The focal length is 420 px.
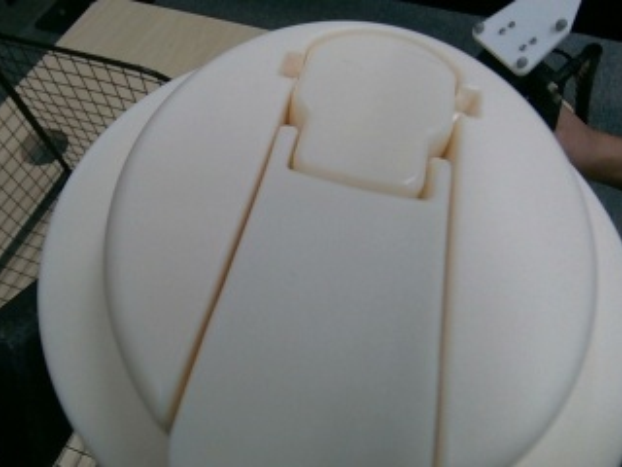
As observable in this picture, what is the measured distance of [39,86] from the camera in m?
0.462

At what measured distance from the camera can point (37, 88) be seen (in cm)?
45.9

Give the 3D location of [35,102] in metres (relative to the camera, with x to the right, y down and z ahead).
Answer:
(-0.310, -0.149, 0.450)

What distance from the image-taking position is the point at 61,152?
16.47 inches

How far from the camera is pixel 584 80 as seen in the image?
0.317 meters

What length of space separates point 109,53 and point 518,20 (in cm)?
43.8

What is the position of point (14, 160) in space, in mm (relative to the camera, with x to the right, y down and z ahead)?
(-305, -75, 409)

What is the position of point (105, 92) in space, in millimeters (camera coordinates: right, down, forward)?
(-234, -161, 464)

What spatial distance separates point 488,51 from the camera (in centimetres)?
31.0

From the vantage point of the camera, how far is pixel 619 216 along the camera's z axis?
1.162m

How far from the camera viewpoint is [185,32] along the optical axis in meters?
0.514

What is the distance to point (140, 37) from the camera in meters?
0.508

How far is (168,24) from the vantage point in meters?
0.521

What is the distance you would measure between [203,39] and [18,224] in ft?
0.992
